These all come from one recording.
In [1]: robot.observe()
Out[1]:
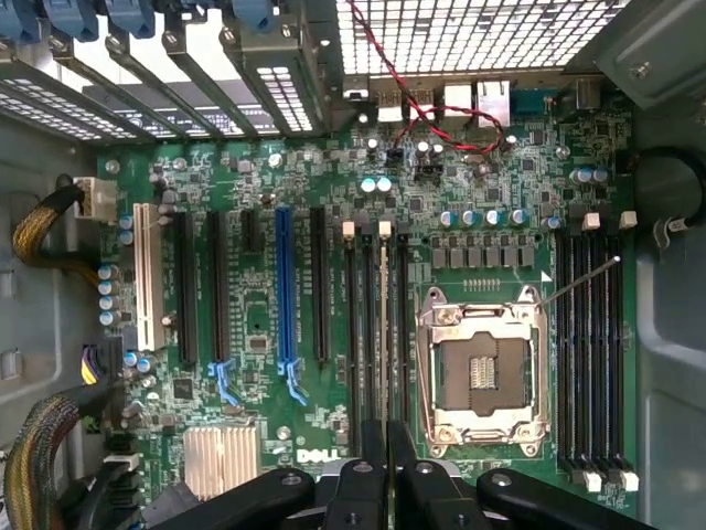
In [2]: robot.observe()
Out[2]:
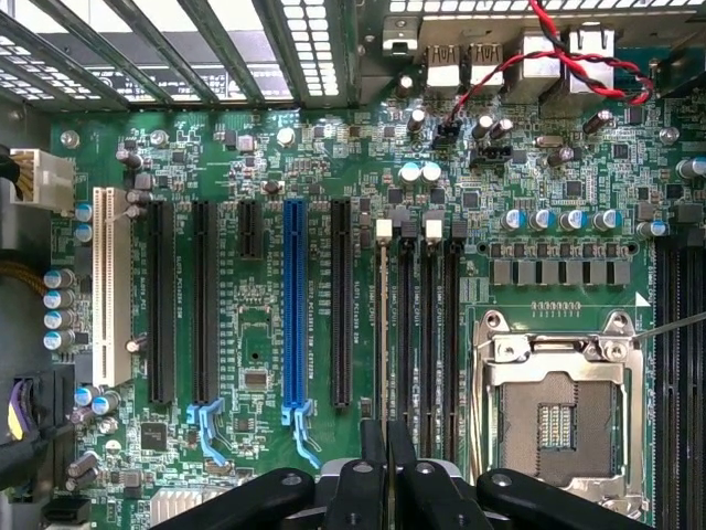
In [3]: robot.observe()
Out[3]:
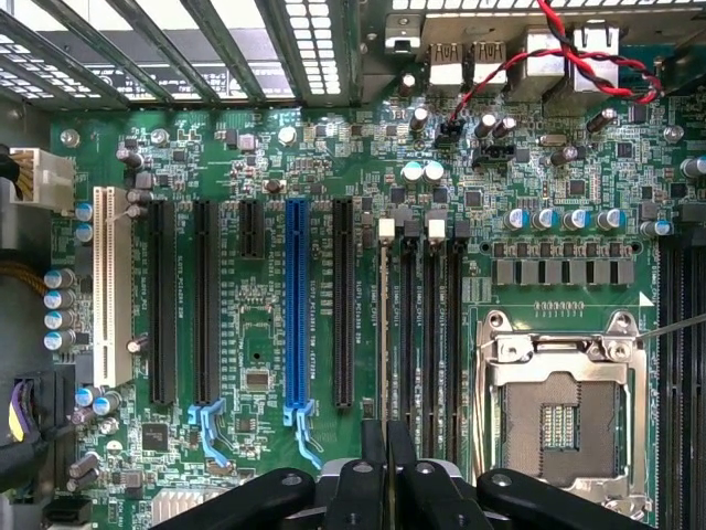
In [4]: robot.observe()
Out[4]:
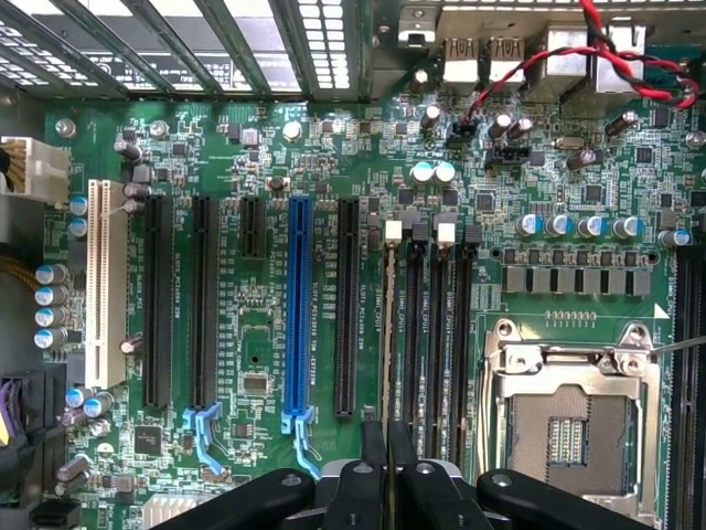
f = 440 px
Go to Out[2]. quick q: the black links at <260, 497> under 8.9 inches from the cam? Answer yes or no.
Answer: yes
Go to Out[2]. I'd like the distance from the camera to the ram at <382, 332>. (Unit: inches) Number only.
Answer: 7.6
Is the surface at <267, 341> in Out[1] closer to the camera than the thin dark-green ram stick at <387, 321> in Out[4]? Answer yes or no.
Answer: no
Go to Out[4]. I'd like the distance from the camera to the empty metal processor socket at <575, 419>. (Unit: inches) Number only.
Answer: 7.2
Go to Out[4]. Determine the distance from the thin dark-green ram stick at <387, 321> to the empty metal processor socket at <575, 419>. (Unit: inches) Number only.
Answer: 3.6
